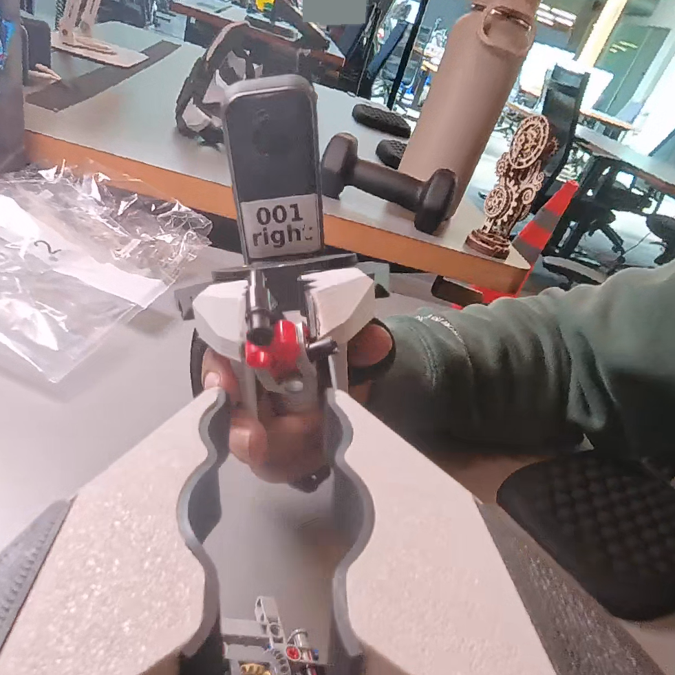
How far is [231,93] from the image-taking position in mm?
278

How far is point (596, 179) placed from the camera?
402.4 centimetres

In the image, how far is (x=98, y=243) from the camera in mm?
488

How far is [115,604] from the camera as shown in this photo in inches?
2.65

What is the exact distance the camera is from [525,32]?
716mm

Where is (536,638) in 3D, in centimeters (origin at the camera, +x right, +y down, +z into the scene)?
(2.6, 4.0, 6.9)

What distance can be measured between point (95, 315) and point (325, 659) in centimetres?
30.2

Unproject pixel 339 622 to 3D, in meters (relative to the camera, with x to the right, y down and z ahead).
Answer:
(0.000, 0.038, 0.068)

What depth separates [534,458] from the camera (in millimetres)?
461

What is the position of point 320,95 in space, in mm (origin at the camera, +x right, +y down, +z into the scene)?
(-52, -555, 1489)

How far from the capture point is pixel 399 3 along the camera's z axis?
4984 mm

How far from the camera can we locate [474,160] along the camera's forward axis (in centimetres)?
75.8

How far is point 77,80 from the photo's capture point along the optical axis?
2.741ft
